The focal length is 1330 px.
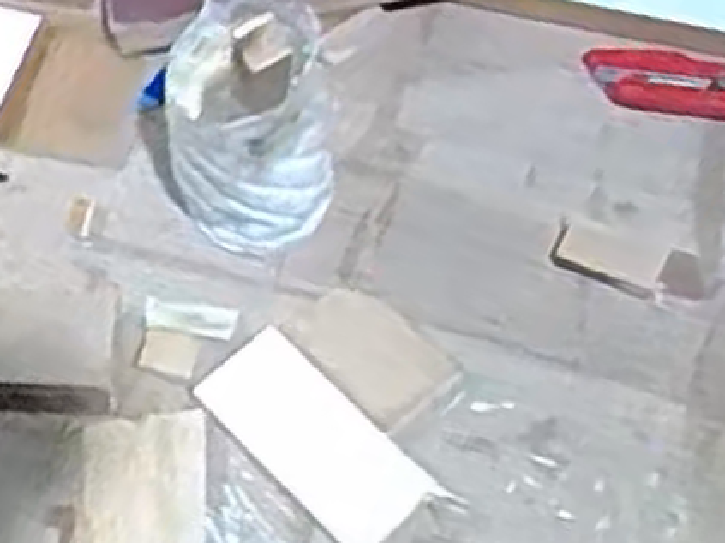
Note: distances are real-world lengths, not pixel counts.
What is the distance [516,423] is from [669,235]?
4.47 inches

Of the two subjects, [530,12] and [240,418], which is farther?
[530,12]

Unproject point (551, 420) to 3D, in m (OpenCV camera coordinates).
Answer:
(0.076, 0.060, 0.538)

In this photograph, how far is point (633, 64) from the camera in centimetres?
61.8

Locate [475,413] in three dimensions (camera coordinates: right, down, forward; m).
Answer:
(0.046, 0.058, 0.541)

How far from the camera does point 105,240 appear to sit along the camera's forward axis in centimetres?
57.9

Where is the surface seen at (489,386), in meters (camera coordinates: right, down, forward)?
(0.052, 0.047, 0.546)

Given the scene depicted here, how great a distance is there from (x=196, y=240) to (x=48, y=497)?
0.412 feet

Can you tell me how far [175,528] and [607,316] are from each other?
0.198 metres

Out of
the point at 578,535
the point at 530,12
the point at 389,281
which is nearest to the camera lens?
the point at 578,535

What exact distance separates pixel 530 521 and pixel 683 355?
0.320ft

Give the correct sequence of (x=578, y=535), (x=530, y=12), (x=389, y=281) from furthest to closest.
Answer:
(x=530, y=12), (x=389, y=281), (x=578, y=535)

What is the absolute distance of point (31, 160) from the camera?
1.948 feet

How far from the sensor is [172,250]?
0.578m

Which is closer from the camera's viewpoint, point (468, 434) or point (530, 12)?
point (468, 434)

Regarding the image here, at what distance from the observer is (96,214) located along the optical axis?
0.586 metres

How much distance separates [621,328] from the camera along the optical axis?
558 mm

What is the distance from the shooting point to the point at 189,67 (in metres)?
0.522

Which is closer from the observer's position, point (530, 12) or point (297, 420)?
point (297, 420)

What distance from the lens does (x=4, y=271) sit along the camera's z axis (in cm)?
56.5

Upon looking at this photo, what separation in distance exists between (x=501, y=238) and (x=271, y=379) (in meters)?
0.121

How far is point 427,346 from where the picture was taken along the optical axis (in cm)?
55.5

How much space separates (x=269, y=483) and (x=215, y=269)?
0.100 metres
